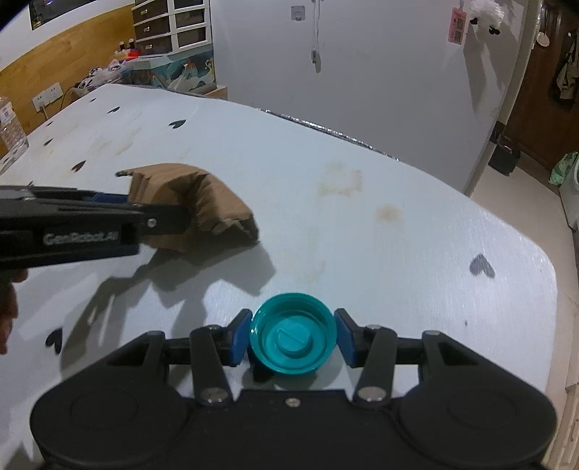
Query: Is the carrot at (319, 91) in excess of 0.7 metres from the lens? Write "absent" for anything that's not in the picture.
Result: absent
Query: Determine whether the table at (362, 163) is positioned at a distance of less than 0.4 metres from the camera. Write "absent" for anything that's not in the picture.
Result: yes
